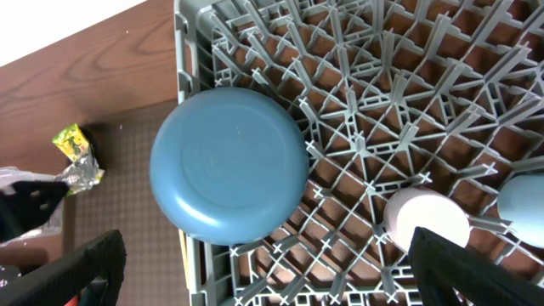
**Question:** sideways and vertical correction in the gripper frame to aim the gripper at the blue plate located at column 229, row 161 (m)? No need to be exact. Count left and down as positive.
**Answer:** [+0.04, +0.07]

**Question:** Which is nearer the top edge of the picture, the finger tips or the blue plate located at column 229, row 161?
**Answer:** the blue plate located at column 229, row 161

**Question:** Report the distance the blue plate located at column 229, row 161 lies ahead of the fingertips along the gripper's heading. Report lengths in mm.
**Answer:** 202

